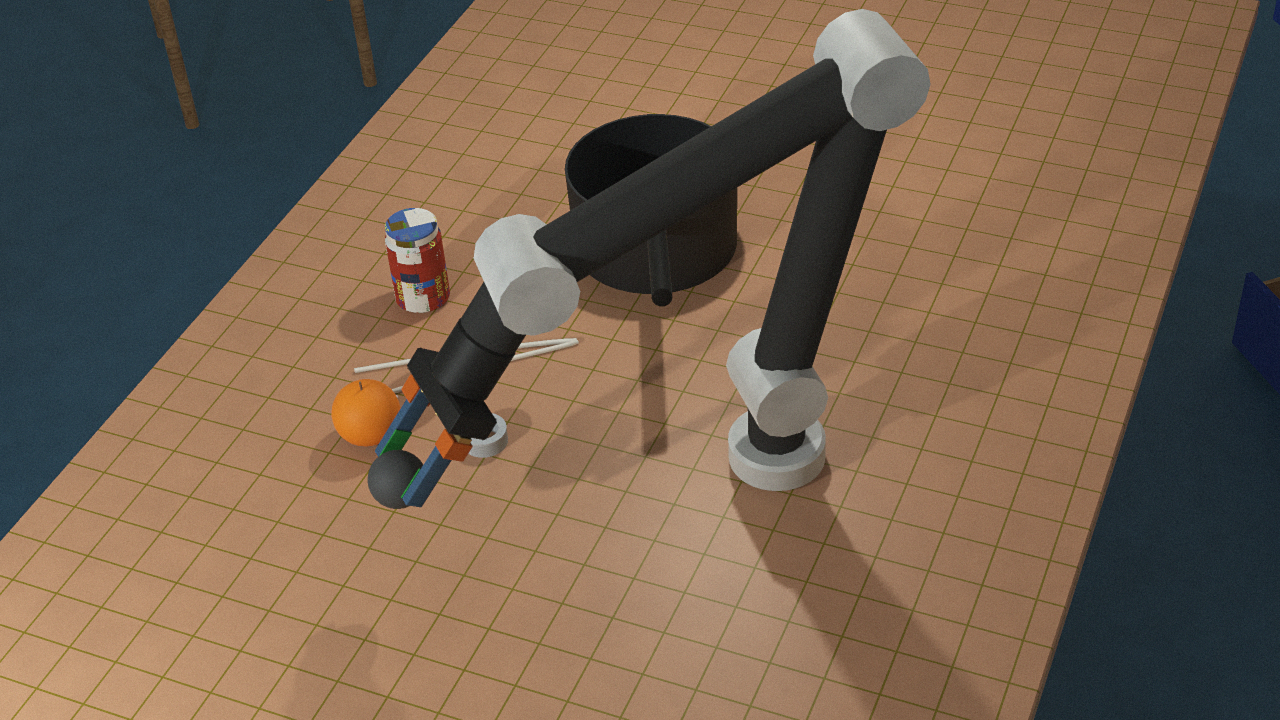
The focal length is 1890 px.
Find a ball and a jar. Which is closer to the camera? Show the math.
Ball: pixel (392, 477), depth ≈ 178.4 cm
Jar: pixel (416, 260), depth ≈ 212.2 cm
Compare the depths: 178.4 < 212.2
Answer: ball
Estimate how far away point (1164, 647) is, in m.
2.779
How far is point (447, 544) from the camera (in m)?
1.908
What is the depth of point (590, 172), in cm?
226.2
